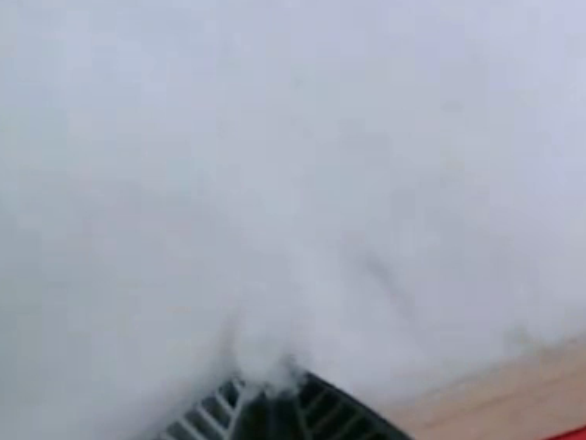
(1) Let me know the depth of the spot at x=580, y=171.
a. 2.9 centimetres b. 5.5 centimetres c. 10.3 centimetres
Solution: c
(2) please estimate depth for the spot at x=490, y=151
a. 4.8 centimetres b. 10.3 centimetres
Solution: b
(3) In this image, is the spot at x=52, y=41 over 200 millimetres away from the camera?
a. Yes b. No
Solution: b
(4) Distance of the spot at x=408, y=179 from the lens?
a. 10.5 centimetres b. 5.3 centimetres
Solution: a
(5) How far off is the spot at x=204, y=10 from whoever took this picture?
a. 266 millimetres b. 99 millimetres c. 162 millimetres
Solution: b
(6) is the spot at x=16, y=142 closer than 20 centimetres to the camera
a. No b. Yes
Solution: b
